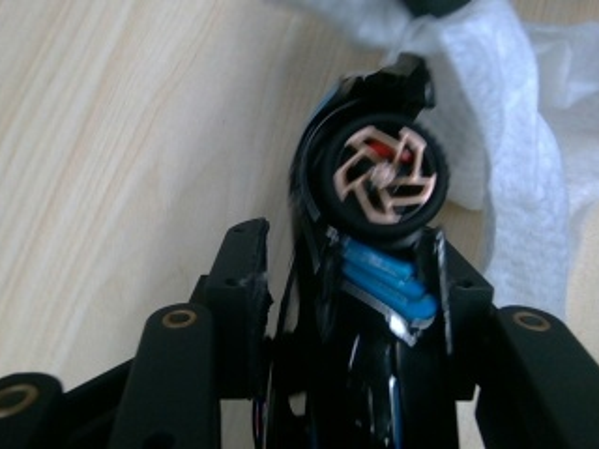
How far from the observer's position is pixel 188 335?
2.52 inches

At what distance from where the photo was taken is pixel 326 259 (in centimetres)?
8.4

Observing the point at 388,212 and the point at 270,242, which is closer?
the point at 388,212

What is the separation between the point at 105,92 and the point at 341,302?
12.2 cm

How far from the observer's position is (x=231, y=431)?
119mm

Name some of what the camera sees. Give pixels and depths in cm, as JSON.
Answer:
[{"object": "small black toy car", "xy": [384, 178], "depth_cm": 8.3}]

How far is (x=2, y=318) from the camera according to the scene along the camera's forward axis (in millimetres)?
135

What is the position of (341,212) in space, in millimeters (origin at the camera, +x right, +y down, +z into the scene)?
(8, -2, 82)

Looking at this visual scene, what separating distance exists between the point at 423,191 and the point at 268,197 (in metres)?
0.07

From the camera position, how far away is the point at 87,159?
0.470 ft

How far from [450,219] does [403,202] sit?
0.172 ft

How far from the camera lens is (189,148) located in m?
0.14

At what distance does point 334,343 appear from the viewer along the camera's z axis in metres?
0.08

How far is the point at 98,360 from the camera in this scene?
0.429 ft

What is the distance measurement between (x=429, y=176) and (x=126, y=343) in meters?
0.11

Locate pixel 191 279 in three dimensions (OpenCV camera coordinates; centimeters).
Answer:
(-3.6, 1.8, 13.4)

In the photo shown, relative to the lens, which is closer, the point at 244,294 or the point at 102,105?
the point at 244,294
